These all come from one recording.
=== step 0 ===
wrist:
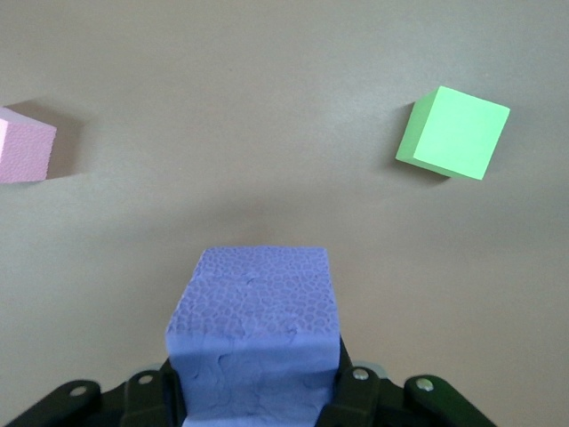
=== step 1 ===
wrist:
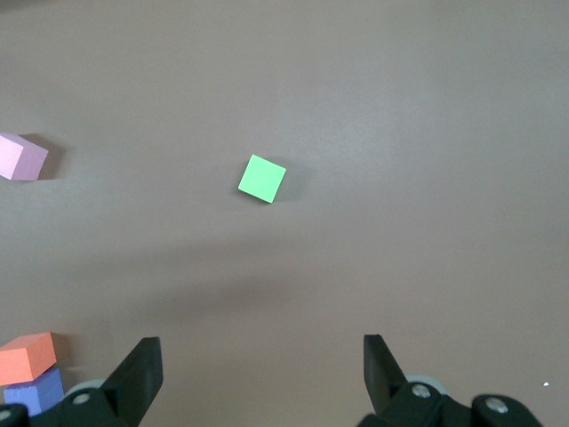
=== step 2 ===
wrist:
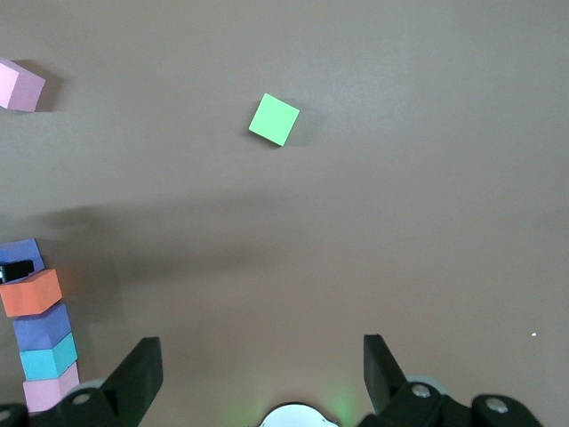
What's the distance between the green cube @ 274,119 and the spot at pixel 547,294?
621 mm.
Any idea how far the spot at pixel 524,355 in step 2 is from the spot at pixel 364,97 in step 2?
605 mm.
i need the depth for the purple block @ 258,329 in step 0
113 mm.
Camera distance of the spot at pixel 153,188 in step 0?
367 mm.
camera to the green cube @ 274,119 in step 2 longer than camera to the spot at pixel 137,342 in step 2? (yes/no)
No.
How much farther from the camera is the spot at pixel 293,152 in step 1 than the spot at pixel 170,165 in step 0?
253 mm.
